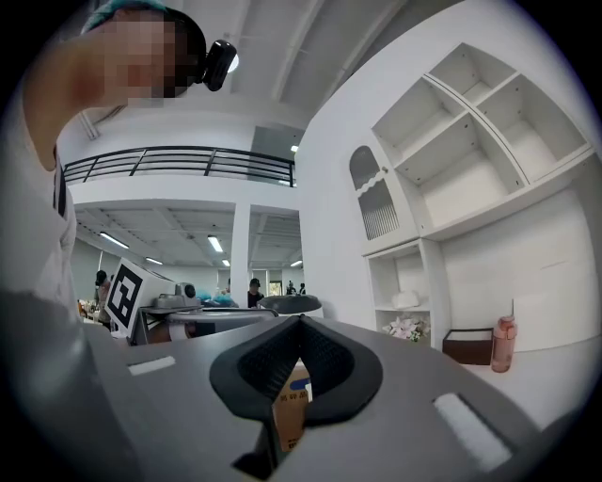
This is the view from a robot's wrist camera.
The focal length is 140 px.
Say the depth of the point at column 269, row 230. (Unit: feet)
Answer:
9.8 ft.
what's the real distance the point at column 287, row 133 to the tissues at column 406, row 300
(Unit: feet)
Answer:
13.1 ft.
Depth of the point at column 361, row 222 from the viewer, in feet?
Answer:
2.3 ft.
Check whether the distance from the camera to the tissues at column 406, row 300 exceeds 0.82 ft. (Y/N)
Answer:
Y.
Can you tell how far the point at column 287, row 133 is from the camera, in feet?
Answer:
9.9 ft.
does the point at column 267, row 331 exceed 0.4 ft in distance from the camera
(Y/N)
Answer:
N.
